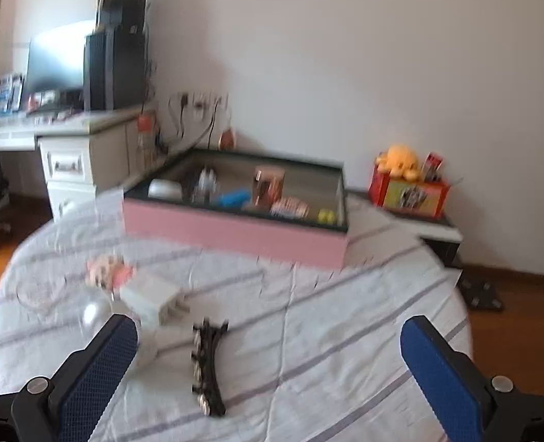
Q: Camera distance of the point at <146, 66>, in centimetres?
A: Roughly 136.5cm.
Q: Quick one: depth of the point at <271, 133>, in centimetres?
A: Roughly 146.2cm.
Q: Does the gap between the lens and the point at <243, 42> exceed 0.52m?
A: Yep.
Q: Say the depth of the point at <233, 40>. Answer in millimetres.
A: Roughly 1282mm.
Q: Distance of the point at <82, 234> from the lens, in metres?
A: Roughly 0.366m.
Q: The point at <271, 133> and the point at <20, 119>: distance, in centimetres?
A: Roughly 134.4cm.
